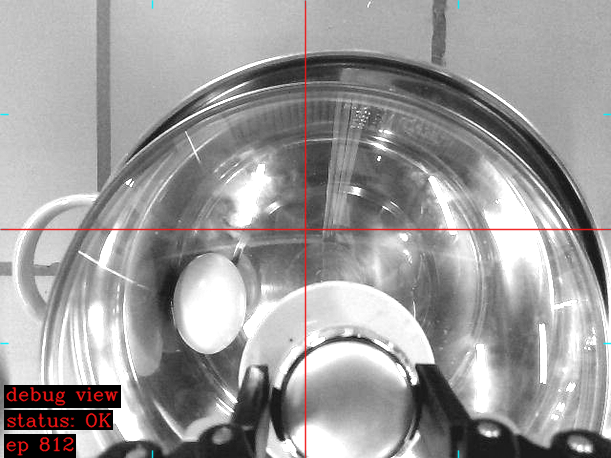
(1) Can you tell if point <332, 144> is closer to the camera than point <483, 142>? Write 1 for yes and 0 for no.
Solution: 0
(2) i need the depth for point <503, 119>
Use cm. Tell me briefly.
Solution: 19.3 centimeters.
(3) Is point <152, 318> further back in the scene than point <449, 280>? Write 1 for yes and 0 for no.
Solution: 0
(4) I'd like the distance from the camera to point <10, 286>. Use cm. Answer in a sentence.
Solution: I'd estimate 33.3 centimeters.
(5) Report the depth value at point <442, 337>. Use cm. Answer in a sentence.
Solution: I'd estimate 27.8 centimeters.
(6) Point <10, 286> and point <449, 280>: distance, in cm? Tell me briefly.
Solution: ~31.7 centimeters
